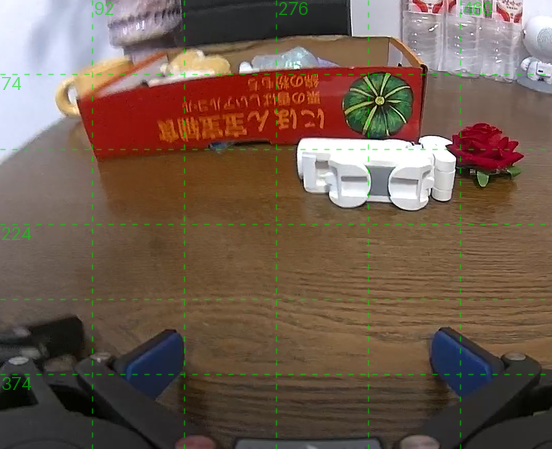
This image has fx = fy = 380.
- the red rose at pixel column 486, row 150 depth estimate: 24 centimetres
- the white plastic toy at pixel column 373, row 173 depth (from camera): 23 centimetres
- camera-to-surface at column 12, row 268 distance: 23 centimetres
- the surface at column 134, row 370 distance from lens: 9 centimetres
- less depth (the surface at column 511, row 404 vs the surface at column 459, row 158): the surface at column 511, row 404
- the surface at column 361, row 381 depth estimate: 14 centimetres
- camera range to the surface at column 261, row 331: 17 centimetres
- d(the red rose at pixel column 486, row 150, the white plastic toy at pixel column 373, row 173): 9 centimetres
